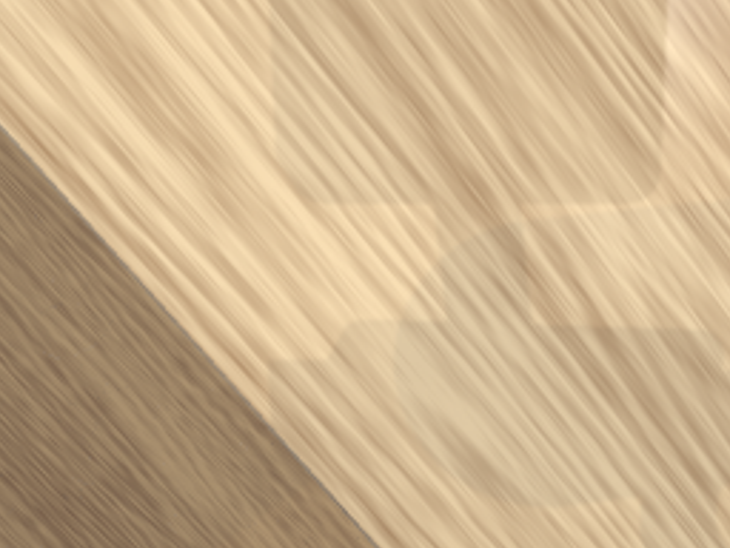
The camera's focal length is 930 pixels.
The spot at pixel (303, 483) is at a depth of 47.1 inches.
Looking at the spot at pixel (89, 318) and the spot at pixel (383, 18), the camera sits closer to the spot at pixel (383, 18).
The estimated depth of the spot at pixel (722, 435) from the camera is 8.4 inches.
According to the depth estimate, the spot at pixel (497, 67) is 8.0 inches from the camera.
